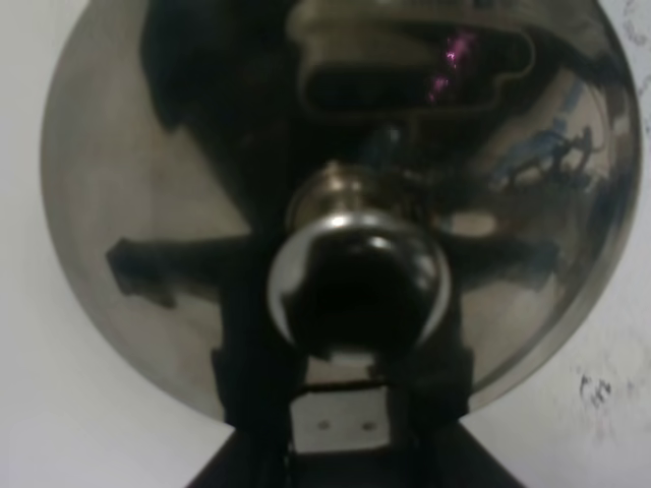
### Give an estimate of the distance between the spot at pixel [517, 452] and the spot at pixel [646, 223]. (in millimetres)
roughly 94 mm

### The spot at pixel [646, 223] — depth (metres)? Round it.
Approximately 0.19 m.

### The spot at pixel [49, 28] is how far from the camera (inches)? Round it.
It's 9 in away.

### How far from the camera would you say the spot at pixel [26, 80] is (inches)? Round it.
That's 10 in.

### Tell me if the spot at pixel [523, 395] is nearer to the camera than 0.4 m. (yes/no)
yes

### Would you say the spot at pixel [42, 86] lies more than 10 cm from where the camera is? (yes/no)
yes

